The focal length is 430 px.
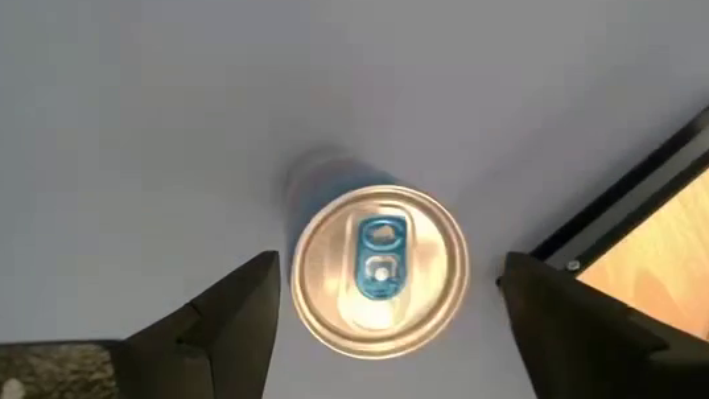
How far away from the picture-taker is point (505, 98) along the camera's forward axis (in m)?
0.254

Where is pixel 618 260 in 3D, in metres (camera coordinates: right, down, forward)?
(0.149, 0.035, 0.239)

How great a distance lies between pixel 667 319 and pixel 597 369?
0.236 metres

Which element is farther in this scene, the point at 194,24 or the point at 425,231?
the point at 194,24

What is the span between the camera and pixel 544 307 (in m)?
0.086

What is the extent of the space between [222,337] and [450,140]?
0.694 ft

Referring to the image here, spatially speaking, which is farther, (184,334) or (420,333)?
(420,333)

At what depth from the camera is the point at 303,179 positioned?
0.802ft

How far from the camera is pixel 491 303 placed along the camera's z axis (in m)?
0.282

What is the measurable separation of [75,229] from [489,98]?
0.803ft

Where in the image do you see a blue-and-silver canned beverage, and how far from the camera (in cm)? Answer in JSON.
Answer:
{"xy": [380, 270], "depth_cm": 11.9}

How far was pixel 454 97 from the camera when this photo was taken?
0.816ft

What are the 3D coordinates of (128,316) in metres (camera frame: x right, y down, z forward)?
(-0.130, 0.067, 0.244)

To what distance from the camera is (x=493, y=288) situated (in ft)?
0.918

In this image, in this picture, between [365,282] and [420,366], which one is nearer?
[365,282]

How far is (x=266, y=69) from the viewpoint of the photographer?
229mm

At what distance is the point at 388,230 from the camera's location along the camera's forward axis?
0.385 ft

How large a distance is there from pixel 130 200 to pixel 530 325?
21.5cm
